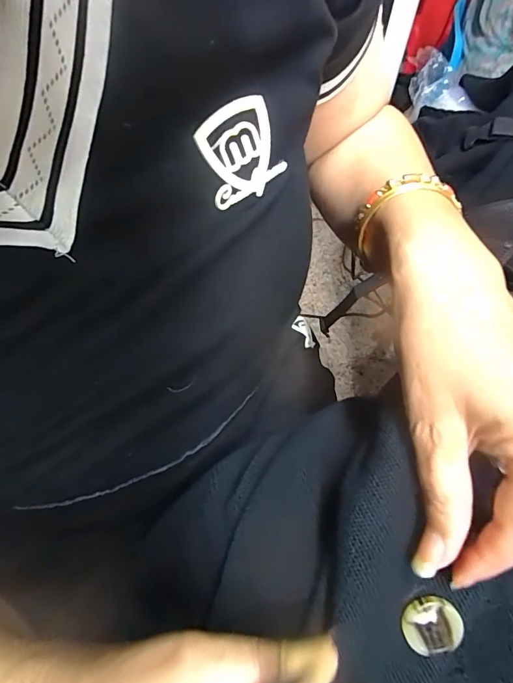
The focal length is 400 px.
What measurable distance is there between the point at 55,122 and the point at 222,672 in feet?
0.660

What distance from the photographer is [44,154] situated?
12.5 centimetres

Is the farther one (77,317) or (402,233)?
(402,233)

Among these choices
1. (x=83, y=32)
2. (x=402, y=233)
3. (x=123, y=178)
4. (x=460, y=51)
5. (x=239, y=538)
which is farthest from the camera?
(x=460, y=51)

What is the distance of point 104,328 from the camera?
0.160 meters

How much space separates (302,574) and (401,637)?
52 millimetres

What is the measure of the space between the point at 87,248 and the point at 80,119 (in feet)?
0.144

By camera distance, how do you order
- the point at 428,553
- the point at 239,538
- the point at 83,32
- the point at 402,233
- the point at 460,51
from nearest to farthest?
the point at 83,32
the point at 428,553
the point at 402,233
the point at 239,538
the point at 460,51

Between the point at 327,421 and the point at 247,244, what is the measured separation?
11.8cm

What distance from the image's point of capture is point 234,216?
0.177m

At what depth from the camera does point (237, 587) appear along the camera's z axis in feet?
0.696

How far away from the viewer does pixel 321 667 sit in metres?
0.157

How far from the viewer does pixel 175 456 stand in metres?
0.252

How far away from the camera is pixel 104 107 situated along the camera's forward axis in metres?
0.129

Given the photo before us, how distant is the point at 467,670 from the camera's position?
0.194m

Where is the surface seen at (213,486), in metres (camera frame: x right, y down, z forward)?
(-0.028, 0.094, 0.260)

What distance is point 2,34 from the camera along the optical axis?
0.329ft

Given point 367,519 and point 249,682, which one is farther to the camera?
point 367,519

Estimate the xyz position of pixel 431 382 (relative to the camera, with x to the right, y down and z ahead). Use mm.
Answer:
(71, 17, 162)

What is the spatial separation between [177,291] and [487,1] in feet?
4.340

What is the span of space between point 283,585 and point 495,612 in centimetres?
10.5

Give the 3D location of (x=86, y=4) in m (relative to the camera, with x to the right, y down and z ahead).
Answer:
(-0.047, -0.093, 0.110)

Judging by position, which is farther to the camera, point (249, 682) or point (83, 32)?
point (249, 682)
